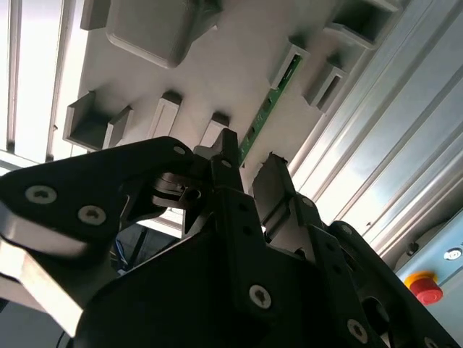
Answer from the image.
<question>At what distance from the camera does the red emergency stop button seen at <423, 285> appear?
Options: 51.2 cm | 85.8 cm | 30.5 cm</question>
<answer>30.5 cm</answer>
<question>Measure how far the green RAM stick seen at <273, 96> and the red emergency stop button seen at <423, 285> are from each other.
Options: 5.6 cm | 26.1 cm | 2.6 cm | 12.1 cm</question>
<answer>26.1 cm</answer>
